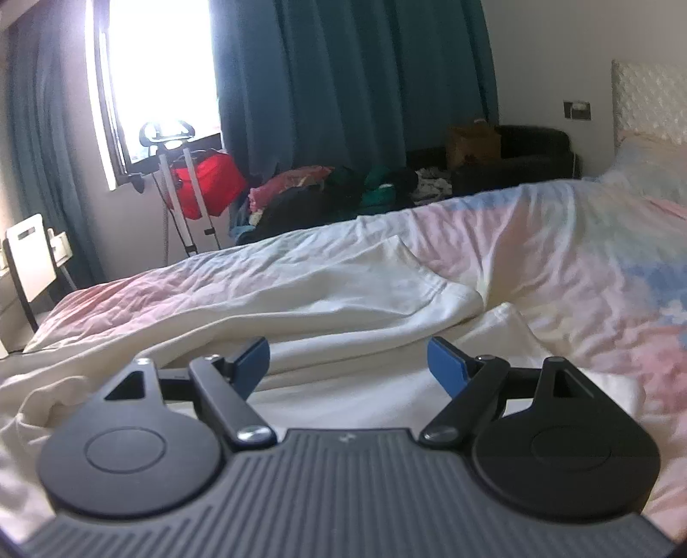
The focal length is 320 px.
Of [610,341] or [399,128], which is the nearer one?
[610,341]

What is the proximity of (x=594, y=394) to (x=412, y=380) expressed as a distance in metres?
0.240

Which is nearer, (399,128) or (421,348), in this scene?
(421,348)

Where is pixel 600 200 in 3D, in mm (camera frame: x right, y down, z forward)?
(615, -173, 588)

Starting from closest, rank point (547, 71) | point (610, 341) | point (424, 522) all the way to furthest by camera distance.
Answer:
point (424, 522) → point (610, 341) → point (547, 71)

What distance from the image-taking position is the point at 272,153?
4.910ft

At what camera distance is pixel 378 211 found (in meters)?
1.155

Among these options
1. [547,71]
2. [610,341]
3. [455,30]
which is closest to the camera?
[610,341]

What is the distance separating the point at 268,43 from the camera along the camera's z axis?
1262 millimetres

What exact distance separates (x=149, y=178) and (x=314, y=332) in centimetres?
168.1

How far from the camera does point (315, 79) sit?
140.2cm

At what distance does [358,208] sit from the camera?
1.194 m

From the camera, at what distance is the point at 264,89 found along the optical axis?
136.4cm

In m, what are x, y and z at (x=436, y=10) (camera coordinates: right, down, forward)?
(0.498, -1.501, 1.317)

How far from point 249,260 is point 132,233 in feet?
4.924

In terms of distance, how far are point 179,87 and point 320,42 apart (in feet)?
2.755

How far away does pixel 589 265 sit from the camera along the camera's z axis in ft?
1.321

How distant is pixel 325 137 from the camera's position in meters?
1.541

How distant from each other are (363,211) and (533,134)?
101.8cm

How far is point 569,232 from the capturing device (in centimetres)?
49.8

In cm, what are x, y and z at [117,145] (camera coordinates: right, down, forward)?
(-144.7, -78.6, 148.0)

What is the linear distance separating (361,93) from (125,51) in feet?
5.019
